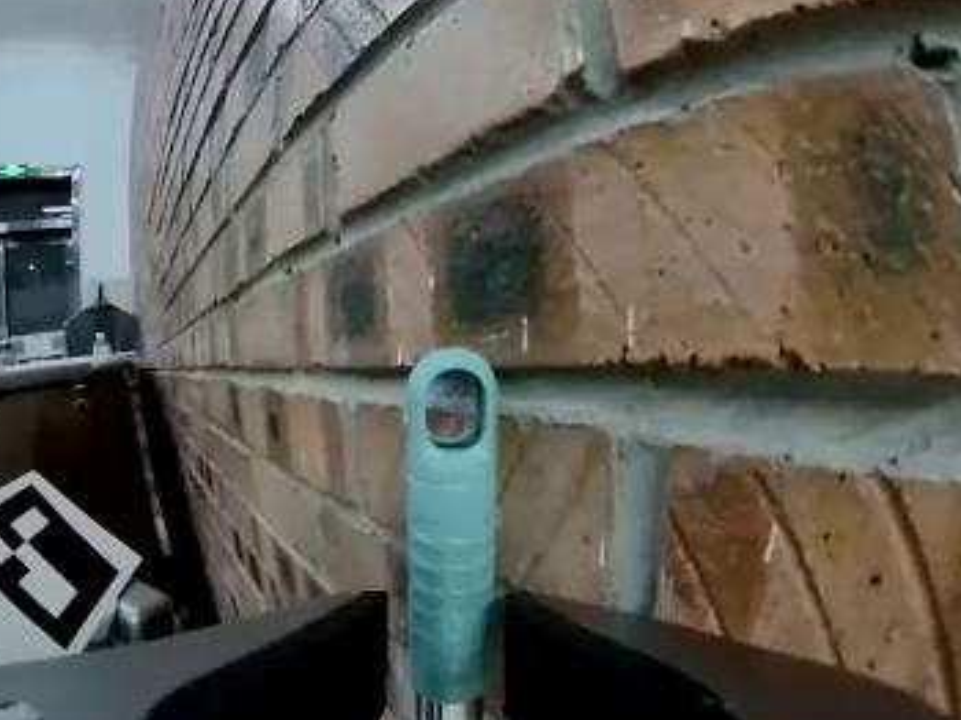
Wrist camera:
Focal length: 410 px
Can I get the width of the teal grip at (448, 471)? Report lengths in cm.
2.2 centimeters.
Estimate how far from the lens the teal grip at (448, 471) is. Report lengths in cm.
9.6 centimeters.
